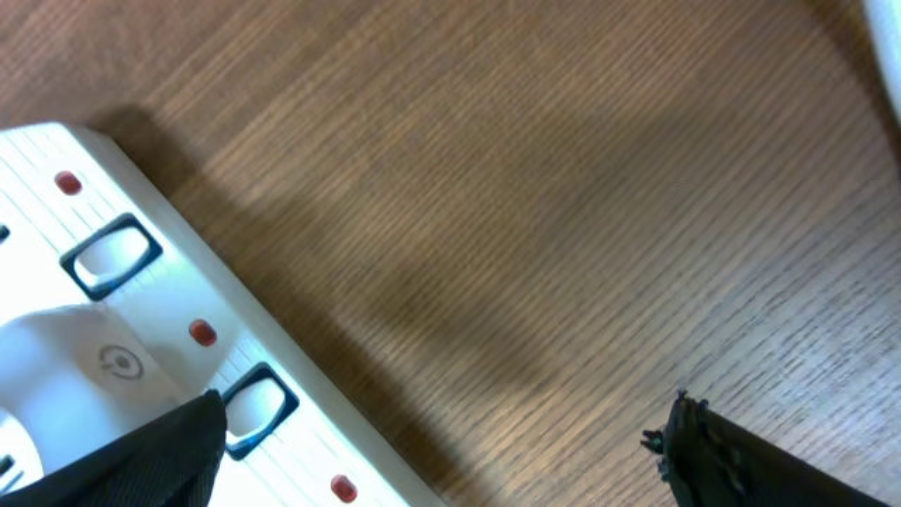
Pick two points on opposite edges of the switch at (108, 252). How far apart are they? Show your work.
True size ≈ 1.2 cm
Opposite edges: (99, 238), (123, 274)
Size in the image = √((123 − 99)² + (274 − 238)²) = 43 px
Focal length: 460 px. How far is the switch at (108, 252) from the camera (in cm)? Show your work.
Depth = focal length × true size / size in the image = 460 × 1.2 / 43 = 12.8 cm
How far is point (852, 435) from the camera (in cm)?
12.9
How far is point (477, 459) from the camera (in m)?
0.135
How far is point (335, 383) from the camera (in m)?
0.138
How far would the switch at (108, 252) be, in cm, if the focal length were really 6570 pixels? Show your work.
Depth = focal length × true size / size in the image = 6570 × 1.2 / 43 = 183.3 cm
